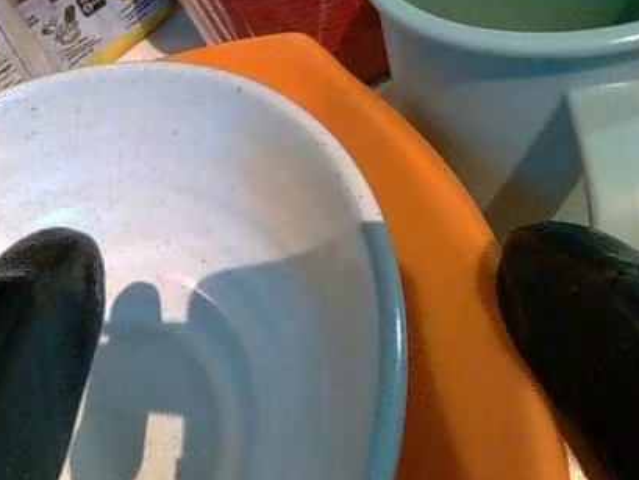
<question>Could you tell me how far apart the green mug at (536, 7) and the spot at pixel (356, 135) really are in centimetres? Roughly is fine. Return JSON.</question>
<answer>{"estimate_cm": 8}</answer>
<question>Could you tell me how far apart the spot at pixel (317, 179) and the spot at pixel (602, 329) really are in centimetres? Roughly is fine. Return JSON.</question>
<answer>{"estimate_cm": 6}</answer>
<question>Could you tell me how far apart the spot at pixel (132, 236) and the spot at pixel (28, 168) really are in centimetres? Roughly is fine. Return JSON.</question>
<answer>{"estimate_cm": 3}</answer>
